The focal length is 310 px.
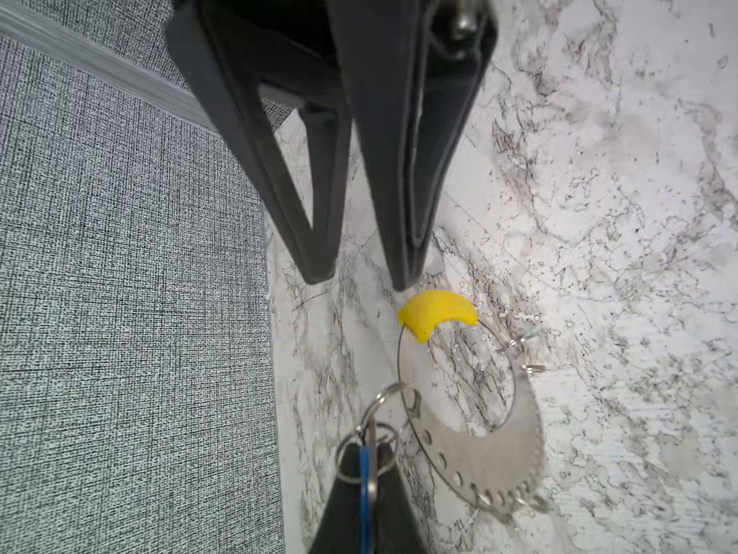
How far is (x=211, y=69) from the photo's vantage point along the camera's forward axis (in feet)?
0.273

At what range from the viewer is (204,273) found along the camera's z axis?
23.68 inches

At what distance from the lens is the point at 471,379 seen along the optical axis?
1.082ft

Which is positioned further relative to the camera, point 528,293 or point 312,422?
point 312,422

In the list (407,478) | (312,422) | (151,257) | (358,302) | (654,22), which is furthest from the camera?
(151,257)

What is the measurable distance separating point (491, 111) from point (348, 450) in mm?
373

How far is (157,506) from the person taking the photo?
44.5 cm

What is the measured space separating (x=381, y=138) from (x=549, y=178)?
11.58 inches

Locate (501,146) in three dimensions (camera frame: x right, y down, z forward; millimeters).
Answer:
(144, -131, 340)

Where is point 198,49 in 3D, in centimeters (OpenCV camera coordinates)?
(-4.5, -5.6, 8.2)

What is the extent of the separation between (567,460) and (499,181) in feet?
0.835

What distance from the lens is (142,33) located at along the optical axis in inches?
21.53

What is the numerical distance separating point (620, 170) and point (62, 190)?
28.69 inches

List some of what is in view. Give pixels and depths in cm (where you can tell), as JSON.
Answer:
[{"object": "key", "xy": [364, 484], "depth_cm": 7.4}, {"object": "small metal ring", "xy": [383, 398]}, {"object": "keyring", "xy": [484, 450]}]

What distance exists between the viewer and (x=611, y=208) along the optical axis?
0.268m

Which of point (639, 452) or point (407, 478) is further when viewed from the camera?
point (407, 478)

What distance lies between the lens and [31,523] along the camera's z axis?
0.359 m

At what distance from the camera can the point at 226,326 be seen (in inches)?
23.57
